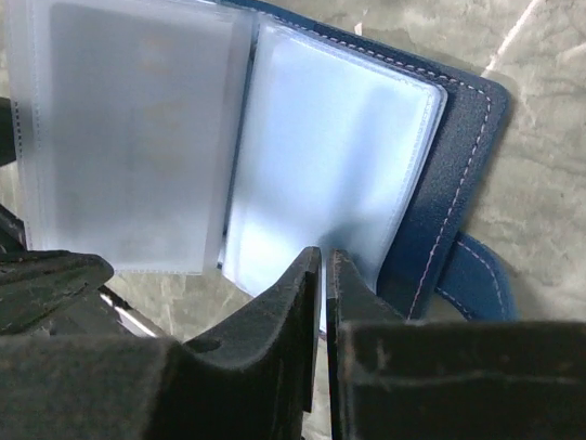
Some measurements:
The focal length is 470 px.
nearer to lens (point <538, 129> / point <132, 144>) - Point <538, 129>
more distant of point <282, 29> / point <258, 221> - Point <258, 221>
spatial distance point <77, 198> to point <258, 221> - 0.057 m
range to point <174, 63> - 0.143 m
